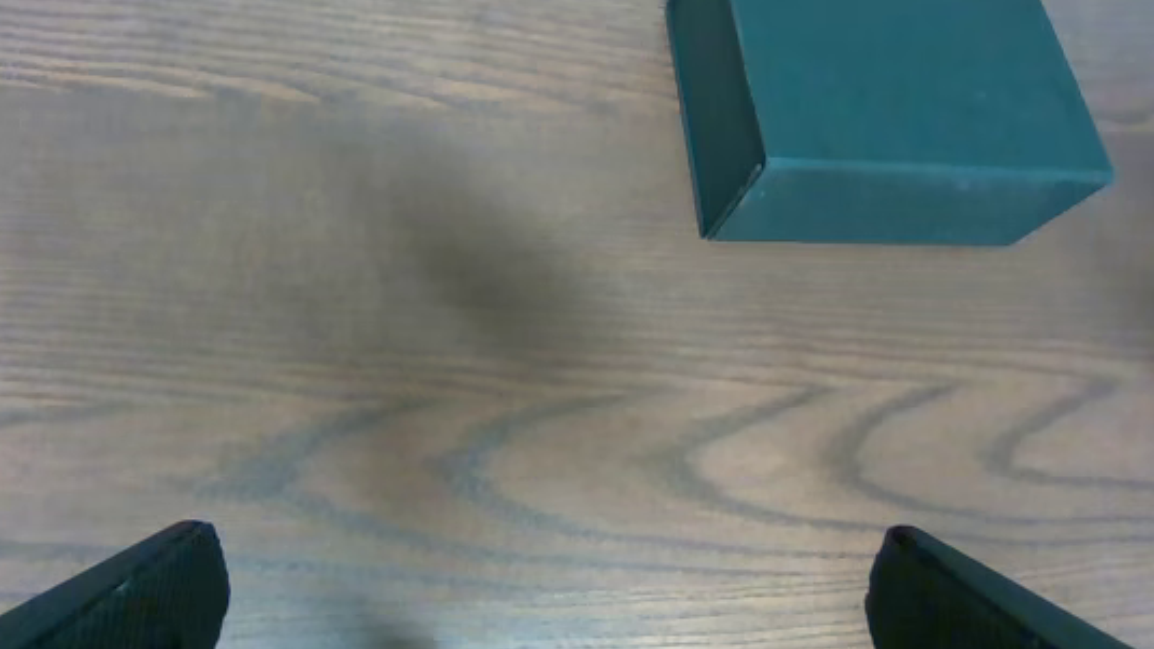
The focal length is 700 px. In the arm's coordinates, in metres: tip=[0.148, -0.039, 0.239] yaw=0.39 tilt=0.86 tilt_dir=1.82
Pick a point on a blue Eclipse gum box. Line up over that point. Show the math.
Blue Eclipse gum box: pixel (889, 121)
Going straight down, the gripper lands at: (450, 592)
Offset right in the image: about 0.205 m
Offset up in the image: about 0.226 m
Image right, in the arm's axes = (cos(yaw), sin(yaw)) = (cos(0.39), sin(0.39)) = (0.925, 0.380)
Image up, in the arm's axes = (-sin(yaw), cos(yaw)) = (-0.380, 0.925)
Move = offset right * image right + offset up * image up = 0.205 * (0.925, 0.380) + 0.226 * (-0.380, 0.925) = (0.104, 0.287) m
Target = tip + move = (0.148, -0.039) + (0.104, 0.287) = (0.252, 0.248) m
Length of the move = sqrt(0.104^2 + 0.287^2) = 0.305 m
Lined up to begin with (within 0.02 m)? 0.305 >= 0.02, so no
